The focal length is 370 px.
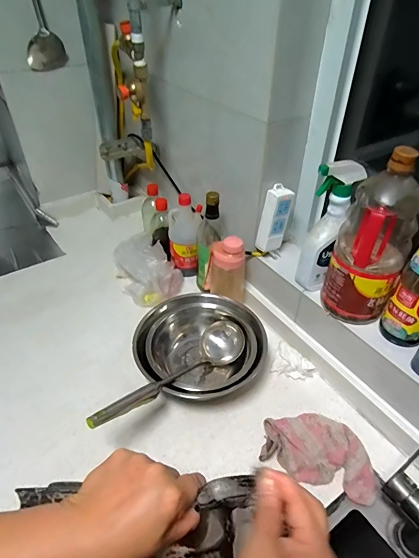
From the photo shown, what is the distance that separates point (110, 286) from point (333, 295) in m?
0.541

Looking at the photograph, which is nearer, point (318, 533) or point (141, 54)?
point (318, 533)

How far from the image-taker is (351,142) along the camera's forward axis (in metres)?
0.754

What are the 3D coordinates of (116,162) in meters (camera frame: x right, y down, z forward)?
(-0.270, -0.338, 1.062)

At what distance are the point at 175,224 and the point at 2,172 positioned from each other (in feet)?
3.083

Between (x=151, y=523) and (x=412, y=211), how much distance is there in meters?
0.490

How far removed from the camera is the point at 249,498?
0.317 m

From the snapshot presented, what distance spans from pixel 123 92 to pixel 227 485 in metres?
0.697

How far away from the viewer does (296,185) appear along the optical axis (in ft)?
2.447

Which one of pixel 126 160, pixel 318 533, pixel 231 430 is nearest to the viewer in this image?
pixel 318 533

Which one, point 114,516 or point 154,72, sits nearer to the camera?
point 114,516

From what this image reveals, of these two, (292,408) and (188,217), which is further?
(188,217)

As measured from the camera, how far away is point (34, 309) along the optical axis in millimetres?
868

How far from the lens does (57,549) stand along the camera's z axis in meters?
0.266

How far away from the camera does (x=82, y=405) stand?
0.671 metres

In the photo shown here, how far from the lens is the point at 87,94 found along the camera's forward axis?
44.33 inches

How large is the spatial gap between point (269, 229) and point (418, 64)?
5.406ft

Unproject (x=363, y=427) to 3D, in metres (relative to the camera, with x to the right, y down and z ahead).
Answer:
(0.268, 0.258, 0.637)

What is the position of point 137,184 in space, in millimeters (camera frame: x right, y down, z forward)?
(-228, -301, 1164)

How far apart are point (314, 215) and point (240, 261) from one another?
187 mm

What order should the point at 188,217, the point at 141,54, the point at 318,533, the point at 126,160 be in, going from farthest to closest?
the point at 126,160, the point at 188,217, the point at 141,54, the point at 318,533

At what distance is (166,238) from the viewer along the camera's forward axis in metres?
0.913

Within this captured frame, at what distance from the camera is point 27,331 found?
821 millimetres
